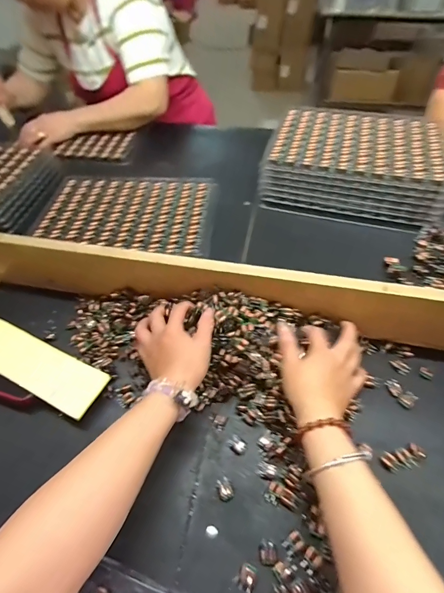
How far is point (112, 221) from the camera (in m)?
0.650
